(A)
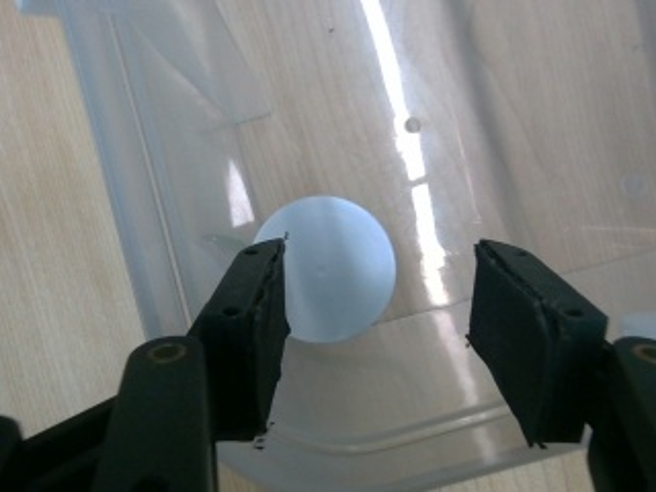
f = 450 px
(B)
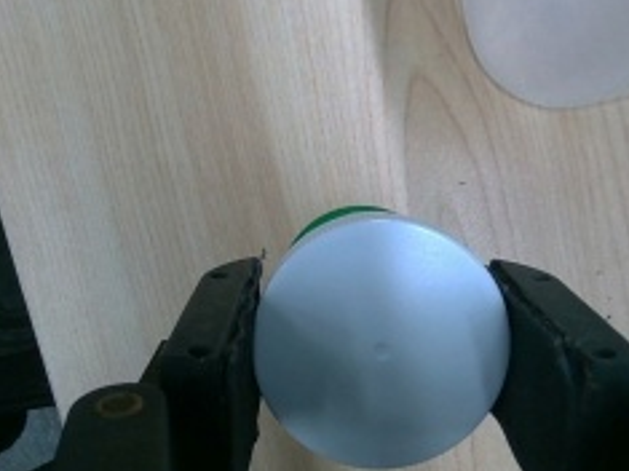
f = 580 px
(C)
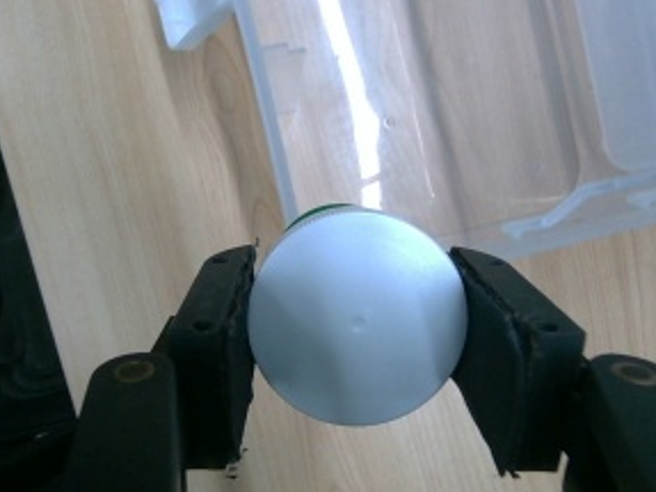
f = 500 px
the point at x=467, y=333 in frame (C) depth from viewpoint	9.2 centimeters
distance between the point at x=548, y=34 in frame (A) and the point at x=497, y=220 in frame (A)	7.6 centimeters
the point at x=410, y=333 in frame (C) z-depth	8.8 centimeters
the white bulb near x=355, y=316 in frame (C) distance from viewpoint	8.7 centimeters
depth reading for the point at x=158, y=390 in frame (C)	6.4 centimeters
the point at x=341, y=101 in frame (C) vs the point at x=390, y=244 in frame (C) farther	The point at x=341, y=101 in frame (C)
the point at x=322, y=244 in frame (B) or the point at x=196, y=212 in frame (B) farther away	The point at x=196, y=212 in frame (B)
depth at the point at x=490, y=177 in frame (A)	17.4 centimeters
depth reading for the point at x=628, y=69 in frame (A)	17.1 centimeters
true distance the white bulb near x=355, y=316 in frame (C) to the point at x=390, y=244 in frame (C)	1.4 centimeters
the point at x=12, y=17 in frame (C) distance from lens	27.3 centimeters
